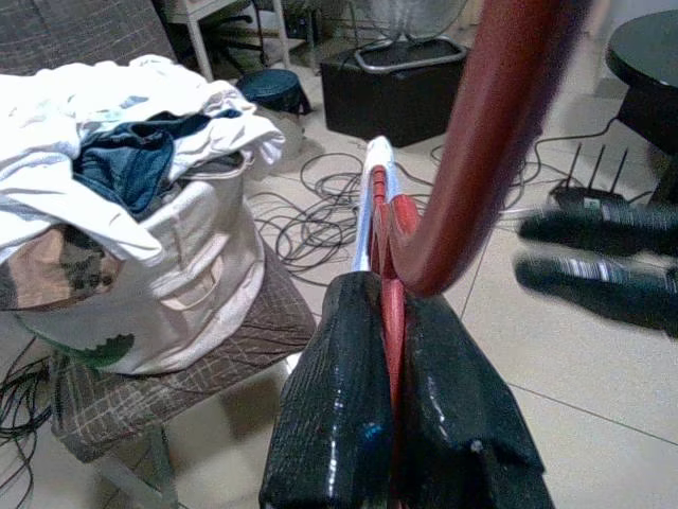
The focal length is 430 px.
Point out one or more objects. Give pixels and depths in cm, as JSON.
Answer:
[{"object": "dark blue garment", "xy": [128, 160], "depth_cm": 46.6}, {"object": "pale bag", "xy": [200, 264], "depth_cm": 57.8}, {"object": "checked seat", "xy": [214, 354], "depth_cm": 65.9}]

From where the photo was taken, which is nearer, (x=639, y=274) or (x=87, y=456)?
(x=639, y=274)

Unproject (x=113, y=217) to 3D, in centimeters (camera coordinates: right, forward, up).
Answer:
(-23.1, 43.5, 3.8)

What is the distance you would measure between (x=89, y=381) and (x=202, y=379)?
0.163 meters

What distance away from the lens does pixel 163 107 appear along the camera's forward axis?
19.99 inches

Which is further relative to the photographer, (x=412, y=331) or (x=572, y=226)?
(x=572, y=226)

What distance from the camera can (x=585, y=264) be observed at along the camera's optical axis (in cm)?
17.4

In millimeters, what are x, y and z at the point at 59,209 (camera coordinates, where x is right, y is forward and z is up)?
(-274, 417, 45)

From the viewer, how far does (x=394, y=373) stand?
0.068 metres

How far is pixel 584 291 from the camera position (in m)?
0.171

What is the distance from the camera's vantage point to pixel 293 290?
2.487ft

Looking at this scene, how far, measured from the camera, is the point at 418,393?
0.198ft

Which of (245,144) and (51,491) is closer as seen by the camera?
(245,144)

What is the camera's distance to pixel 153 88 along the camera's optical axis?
21.18 inches

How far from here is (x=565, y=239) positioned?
193 millimetres

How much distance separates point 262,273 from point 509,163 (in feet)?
2.385

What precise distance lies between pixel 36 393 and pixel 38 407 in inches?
1.60

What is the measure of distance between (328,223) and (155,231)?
948mm
